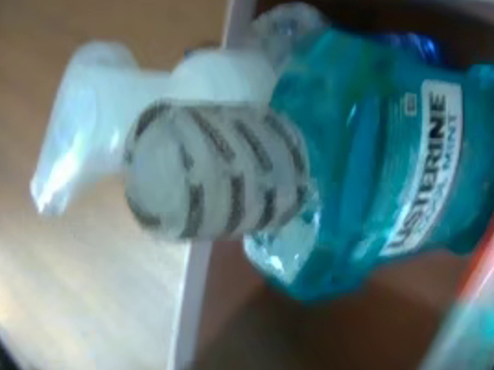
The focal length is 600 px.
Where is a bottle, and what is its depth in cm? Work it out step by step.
Pixel: (388, 131)
Opposite edges: (290, 293), (350, 35)
Span in pixels = √((350 − 290)² + (293 − 35)²) = 265 px
True span ≈ 7.9 cm
Depth = focal length × true span ÷ span in pixels = 600 × 7.9 ÷ 265 = 17.9 cm
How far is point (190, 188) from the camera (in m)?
0.13
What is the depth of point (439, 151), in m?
0.19
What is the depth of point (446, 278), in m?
0.28
